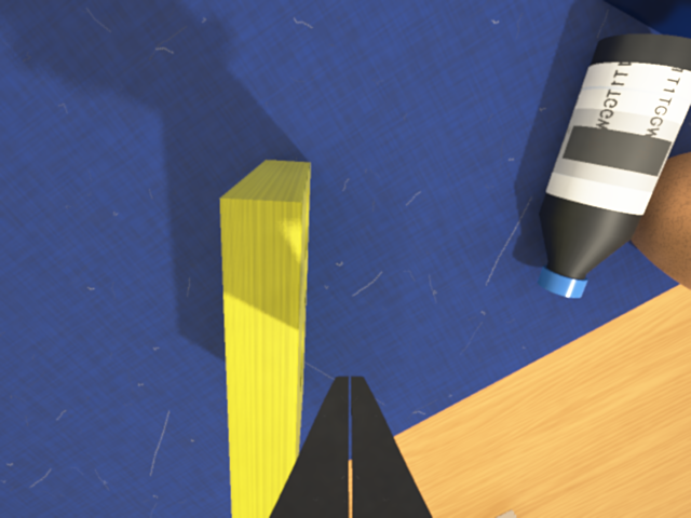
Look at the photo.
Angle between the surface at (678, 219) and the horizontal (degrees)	86
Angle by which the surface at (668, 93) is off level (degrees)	2
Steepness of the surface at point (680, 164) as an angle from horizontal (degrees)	78
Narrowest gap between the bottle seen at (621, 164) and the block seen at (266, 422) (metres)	0.161
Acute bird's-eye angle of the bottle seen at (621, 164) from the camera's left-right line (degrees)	79
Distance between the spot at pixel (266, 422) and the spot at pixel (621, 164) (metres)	0.246
